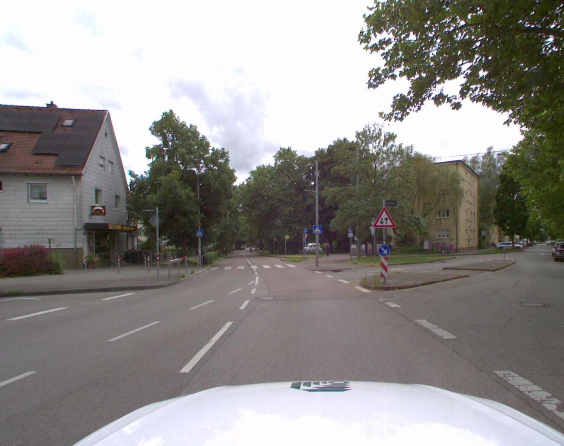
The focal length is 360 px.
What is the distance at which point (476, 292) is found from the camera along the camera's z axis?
10534 mm

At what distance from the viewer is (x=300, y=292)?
38.5 ft

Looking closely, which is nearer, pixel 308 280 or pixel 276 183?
pixel 308 280

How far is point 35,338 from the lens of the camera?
6775 mm

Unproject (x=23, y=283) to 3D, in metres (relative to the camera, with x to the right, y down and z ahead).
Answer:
(-10.29, 2.44, 15.45)

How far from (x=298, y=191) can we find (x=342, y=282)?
157 feet

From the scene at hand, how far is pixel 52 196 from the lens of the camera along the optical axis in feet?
83.2

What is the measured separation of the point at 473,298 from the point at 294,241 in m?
52.0

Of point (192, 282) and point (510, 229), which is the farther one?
point (510, 229)

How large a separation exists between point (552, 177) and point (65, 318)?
20427 mm

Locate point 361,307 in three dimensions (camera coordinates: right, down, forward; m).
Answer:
(1.97, 2.05, 8.55)

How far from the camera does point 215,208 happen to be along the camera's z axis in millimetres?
32557

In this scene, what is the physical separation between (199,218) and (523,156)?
2285 centimetres

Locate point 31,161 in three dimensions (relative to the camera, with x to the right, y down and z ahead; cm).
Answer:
(-1633, -390, 2573)

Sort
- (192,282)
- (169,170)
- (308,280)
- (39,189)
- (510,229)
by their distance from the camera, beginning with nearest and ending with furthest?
(308,280) < (192,282) < (39,189) < (169,170) < (510,229)

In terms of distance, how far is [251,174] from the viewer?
221ft

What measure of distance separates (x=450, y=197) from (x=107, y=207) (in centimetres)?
4275

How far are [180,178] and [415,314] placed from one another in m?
29.0

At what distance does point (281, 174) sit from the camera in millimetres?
63258

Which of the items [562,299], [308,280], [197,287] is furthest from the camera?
[308,280]

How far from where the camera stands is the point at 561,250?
2678cm

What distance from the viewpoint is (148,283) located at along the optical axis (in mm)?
15202
